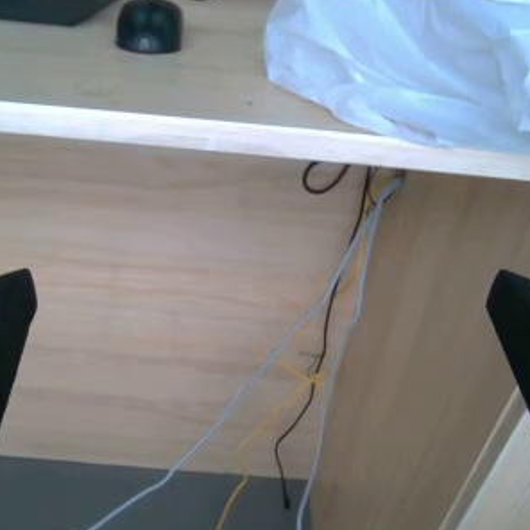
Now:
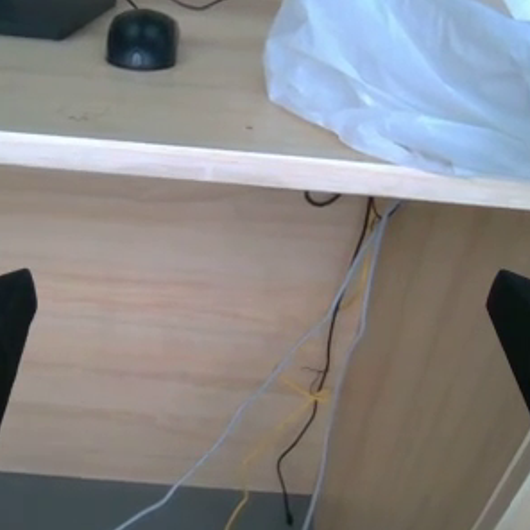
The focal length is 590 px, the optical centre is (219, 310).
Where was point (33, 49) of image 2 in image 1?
[47, 34]
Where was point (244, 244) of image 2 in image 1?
[243, 230]
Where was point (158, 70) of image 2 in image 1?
[165, 54]
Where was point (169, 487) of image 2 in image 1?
[167, 471]
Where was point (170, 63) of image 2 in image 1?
[176, 47]
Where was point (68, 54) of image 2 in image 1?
[80, 39]
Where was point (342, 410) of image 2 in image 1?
[338, 393]
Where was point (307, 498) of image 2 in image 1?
[303, 482]
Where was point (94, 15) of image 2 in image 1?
[103, 4]
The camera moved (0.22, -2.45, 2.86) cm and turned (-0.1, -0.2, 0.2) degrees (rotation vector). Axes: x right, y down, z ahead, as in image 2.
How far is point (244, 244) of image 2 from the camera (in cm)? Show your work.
In image 1: (243, 230)
Lens distortion: small
With the camera's turn undone = (243, 230) rotated by (0.1, 0.2, -0.2) degrees = (245, 229)
Shift in y = 229 - 244 = -15 px
Pixels from centre = 229 - 310 = -81 px
Depth = (focal length · move down - pixels from centre · move ahead) / shift = (590 · (-2.45) - (-81) · 2.86) / (-15) = (-1445.5 - (-231.66)) / (-15) = -1213.84 / (-15) = 80.9 cm
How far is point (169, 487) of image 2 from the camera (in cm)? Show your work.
In image 1: (167, 471)
Lens distortion: small
With the camera's turn undone = (167, 471) rotated by (0.1, 0.2, -0.2) degrees = (170, 470)
Shift in y = 470 - 487 = -17 px
Pixels from centre = 470 - 310 = 160 px
Depth = (focal length · move down - pixels from centre · move ahead) / shift = (590 · (-2.45) - 160 · 2.86) / (-17) = (-1445.5 - 457.6) / (-17) = -1903.1 / (-17) = 111.9 cm
